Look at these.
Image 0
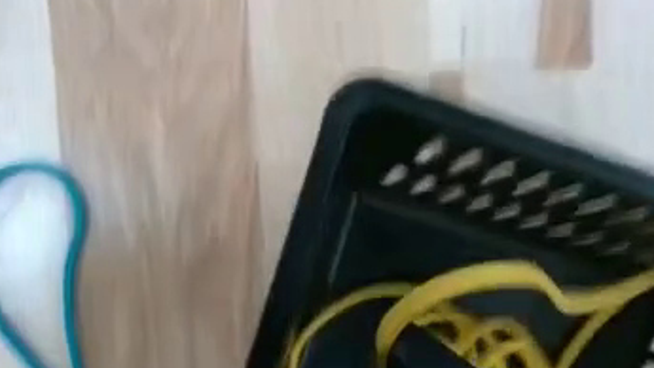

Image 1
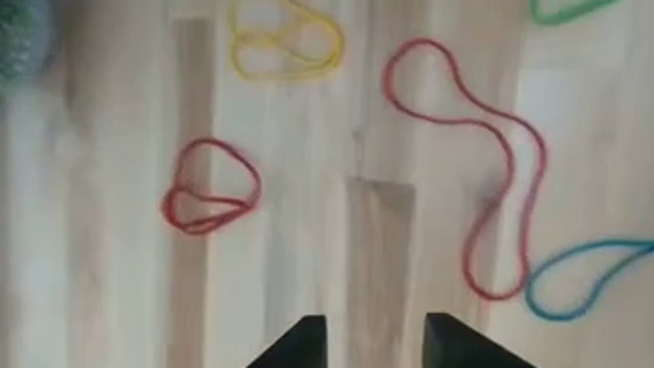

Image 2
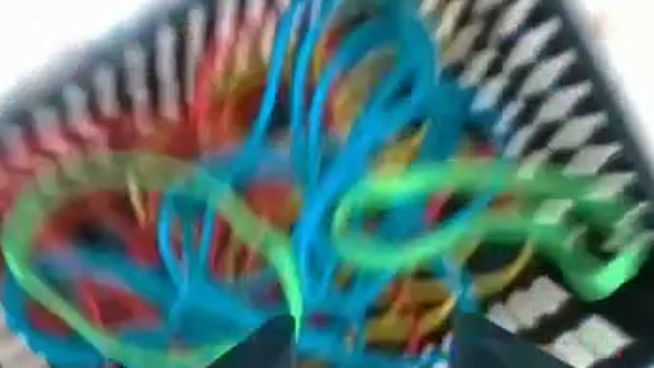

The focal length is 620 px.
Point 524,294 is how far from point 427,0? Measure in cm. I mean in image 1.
15 cm

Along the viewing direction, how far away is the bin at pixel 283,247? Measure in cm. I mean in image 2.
14 cm

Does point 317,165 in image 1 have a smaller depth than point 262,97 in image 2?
No

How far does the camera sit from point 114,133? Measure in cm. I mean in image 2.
14 cm

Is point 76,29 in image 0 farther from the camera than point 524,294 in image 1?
No

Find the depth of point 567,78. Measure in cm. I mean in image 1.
27 cm

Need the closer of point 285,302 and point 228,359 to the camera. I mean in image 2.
Point 228,359

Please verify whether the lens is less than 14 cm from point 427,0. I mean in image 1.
No

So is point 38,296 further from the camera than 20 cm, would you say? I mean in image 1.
Yes

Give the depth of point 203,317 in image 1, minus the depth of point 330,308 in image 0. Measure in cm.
24 cm

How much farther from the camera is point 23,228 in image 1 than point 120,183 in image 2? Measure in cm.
32 cm

